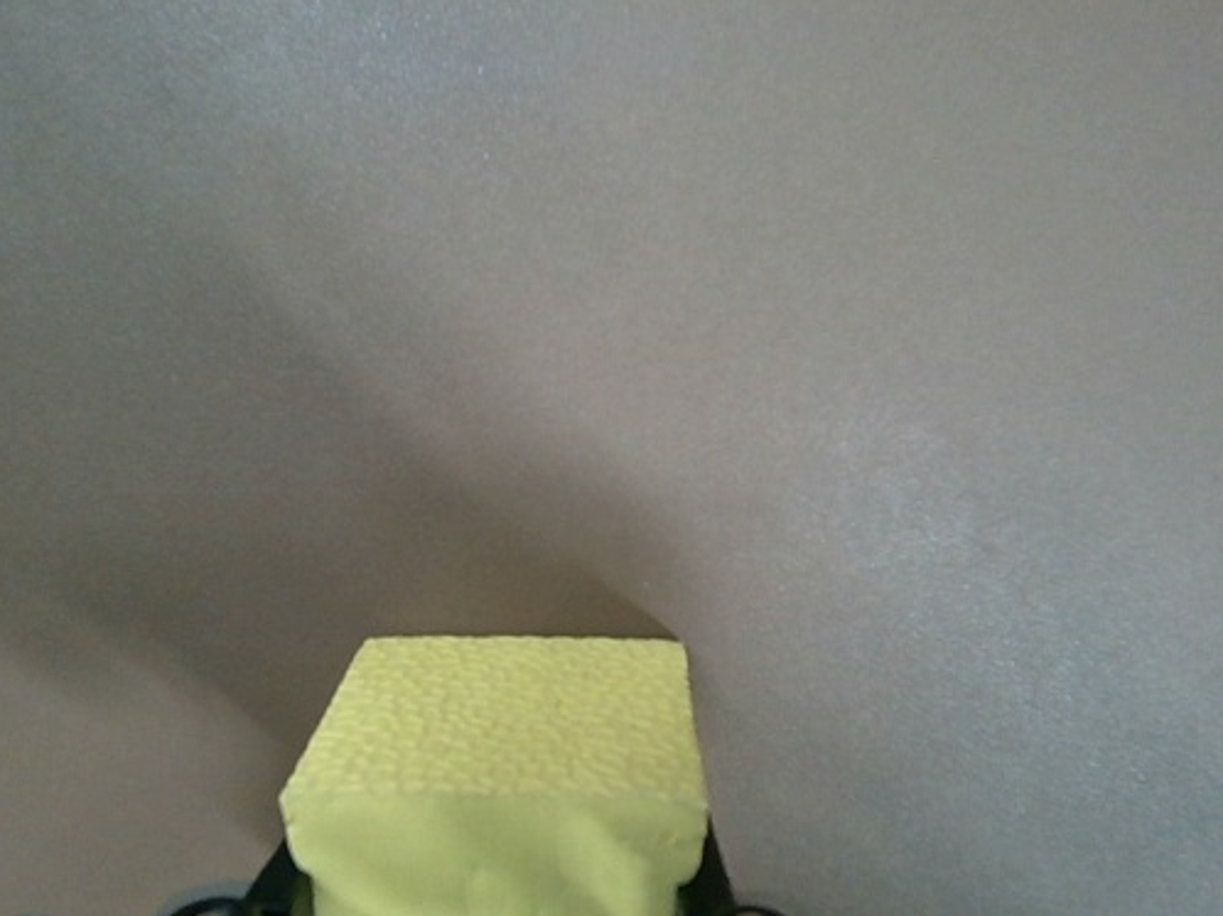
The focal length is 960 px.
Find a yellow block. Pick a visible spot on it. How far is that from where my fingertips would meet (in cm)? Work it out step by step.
Where the fingertips would meet: pixel (507, 873), depth ~ 16.4 cm
Yellow block: pixel (497, 799), depth ~ 12.2 cm
Ahead = object depth - fingertip depth = 12.2 - 16.4 = -4.2 cm
Right of the fingertips ~ 0.1 cm
Down from the fingertips ~ -2.6 cm
Total distance = sqrt(ahead**2 + right**2 + down**2) = sqrt((-4.2)**2 + 0.1**2 + (-2.6)**2) = 4.9 cm
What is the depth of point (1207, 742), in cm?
17.9
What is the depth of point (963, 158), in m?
0.158
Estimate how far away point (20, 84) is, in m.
0.163
